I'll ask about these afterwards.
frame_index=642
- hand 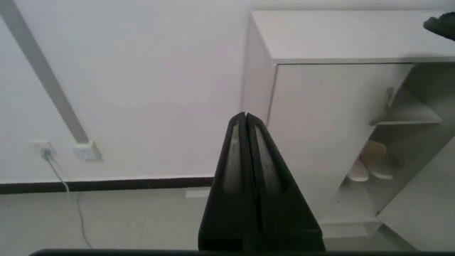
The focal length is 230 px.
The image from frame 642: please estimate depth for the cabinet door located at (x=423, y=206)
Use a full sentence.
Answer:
The distance from the camera to the cabinet door located at (x=423, y=206) is 68.4 centimeters.
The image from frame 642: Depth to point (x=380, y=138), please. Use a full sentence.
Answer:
As far as I can tell, point (x=380, y=138) is 82.1 centimeters from the camera.
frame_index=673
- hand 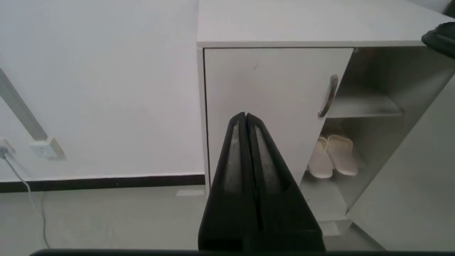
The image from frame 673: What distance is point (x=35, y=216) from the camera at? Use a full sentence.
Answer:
Point (x=35, y=216) has a depth from the camera of 92.5 centimeters.
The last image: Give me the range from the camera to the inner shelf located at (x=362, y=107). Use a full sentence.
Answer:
The inner shelf located at (x=362, y=107) has a depth from the camera of 57.9 centimeters.
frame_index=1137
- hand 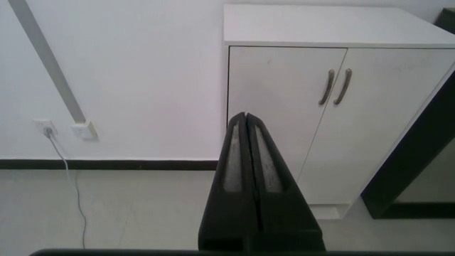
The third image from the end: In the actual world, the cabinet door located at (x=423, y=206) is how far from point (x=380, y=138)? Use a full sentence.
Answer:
Point (x=380, y=138) lies at a distance from the cabinet door located at (x=423, y=206) of about 24.2 centimeters.
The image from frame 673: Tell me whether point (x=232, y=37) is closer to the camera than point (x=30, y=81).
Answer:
yes
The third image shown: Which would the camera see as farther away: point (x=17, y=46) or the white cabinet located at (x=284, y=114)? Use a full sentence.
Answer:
Of point (x=17, y=46) and the white cabinet located at (x=284, y=114), the one sitting further away is point (x=17, y=46).
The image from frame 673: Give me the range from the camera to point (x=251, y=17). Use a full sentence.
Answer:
The camera sees point (x=251, y=17) at a depth of 41.1 centimeters.
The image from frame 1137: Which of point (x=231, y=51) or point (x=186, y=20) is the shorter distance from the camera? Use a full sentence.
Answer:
Between point (x=231, y=51) and point (x=186, y=20), the one more in the foreground is point (x=231, y=51).
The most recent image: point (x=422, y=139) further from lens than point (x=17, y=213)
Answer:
no
